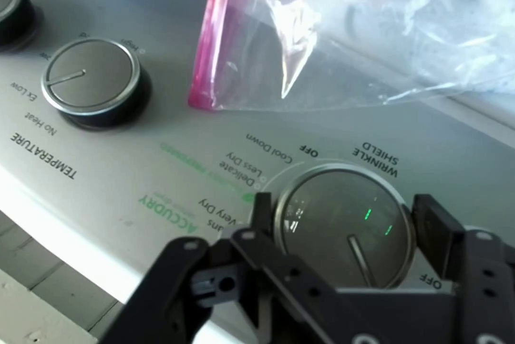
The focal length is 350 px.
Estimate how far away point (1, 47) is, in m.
0.204
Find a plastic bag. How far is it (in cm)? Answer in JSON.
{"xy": [295, 54], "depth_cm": 18.7}
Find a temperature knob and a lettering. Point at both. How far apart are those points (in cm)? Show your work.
Temperature knob: at (94, 82), depth ~ 18.1 cm
Lettering: at (37, 152), depth ~ 18.5 cm
Offset in the image plane ~ 4.8 cm
Depth offset = 18.5 - 18.1 = 0.4 cm
Total distance = sqrt(offset in the image plane**2 + depth offset**2) = sqrt(4.8**2 + 0.4**2) = 4.8 cm
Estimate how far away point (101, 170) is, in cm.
18.2
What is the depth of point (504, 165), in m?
0.196
